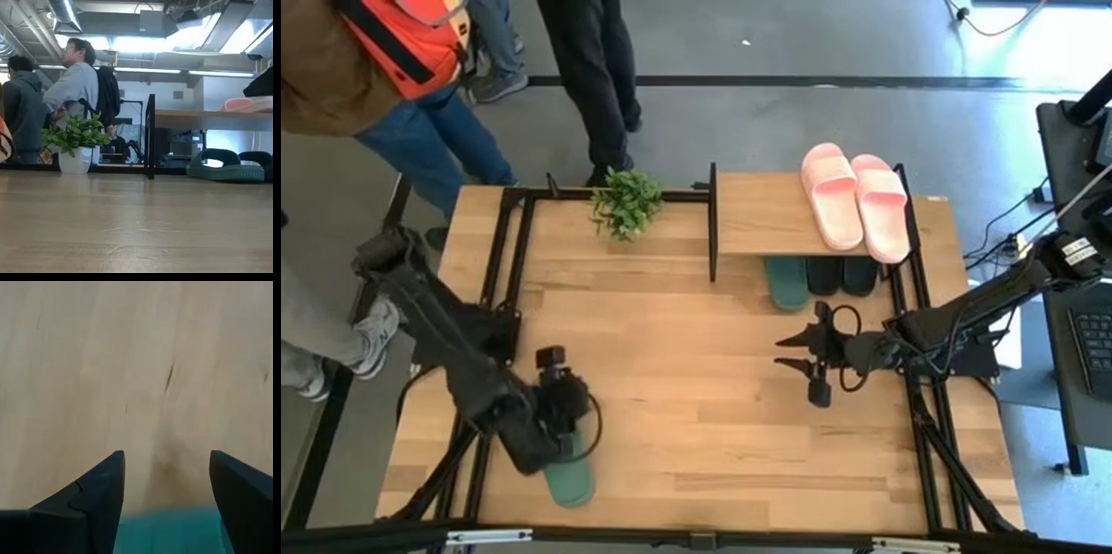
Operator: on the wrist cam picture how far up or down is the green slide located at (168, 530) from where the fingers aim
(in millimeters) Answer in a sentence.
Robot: In the gripper's frame, the green slide located at (168, 530) sits relative to its pointing line, up or down, at 109 millimeters down.
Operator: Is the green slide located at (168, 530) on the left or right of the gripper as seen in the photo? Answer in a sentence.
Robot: To center on the green slide located at (168, 530), the arm must translate right.
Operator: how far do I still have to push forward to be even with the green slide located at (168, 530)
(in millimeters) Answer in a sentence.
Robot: For the fingertips to be even with the green slide located at (168, 530), the arm must advance 72 millimeters.
